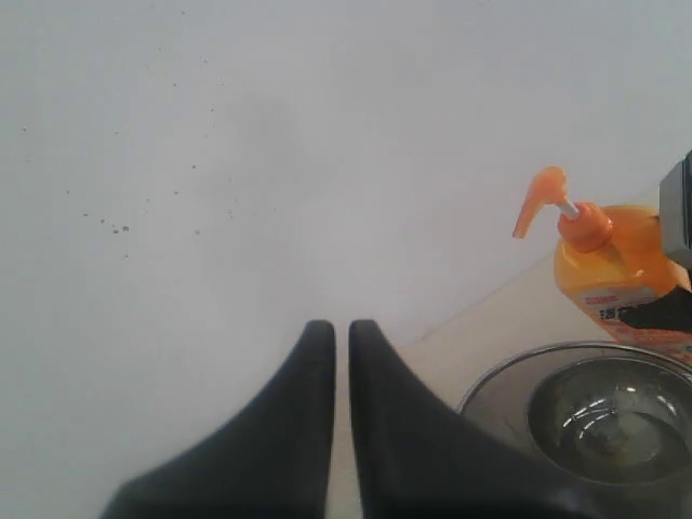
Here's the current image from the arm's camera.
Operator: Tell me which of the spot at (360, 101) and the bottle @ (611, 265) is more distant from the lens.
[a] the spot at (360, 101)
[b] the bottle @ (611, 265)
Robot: [a] the spot at (360, 101)
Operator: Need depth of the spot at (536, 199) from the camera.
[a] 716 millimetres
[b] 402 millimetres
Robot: [b] 402 millimetres
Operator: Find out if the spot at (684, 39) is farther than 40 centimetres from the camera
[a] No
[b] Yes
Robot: [b] Yes
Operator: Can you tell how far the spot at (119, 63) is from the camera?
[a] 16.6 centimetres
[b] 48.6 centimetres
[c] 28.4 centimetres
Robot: [b] 48.6 centimetres
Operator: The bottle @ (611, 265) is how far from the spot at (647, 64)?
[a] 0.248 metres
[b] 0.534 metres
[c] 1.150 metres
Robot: [b] 0.534 metres
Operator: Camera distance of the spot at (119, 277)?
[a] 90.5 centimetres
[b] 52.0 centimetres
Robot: [b] 52.0 centimetres
